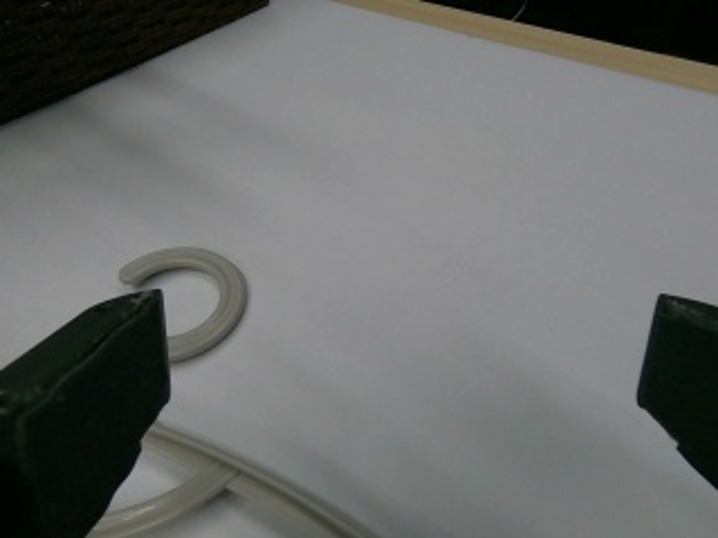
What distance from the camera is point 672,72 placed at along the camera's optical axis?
15.18 inches

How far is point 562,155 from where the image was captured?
28.6 centimetres

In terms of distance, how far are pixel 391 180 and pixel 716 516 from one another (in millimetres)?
203

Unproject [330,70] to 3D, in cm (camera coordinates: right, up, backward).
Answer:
(-2.2, 15.3, -37.6)

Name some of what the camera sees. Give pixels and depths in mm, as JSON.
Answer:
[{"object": "hook", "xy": [234, 294], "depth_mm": 224}]

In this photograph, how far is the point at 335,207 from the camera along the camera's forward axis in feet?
0.871

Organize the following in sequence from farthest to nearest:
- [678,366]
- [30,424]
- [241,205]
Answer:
[241,205] > [678,366] > [30,424]

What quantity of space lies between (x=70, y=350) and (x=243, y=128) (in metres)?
0.285

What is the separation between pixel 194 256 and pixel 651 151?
0.863 feet

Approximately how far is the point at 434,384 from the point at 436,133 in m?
0.177

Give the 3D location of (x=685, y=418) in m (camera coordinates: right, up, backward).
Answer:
(0.051, -0.023, -0.076)

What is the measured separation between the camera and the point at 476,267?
231mm

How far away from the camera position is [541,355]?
19.7 centimetres

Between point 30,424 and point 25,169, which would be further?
point 25,169

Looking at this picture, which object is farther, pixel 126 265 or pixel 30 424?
pixel 126 265

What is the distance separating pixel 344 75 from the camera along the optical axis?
0.369m

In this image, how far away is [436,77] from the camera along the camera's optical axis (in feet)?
1.176

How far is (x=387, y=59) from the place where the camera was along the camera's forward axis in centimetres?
38.4
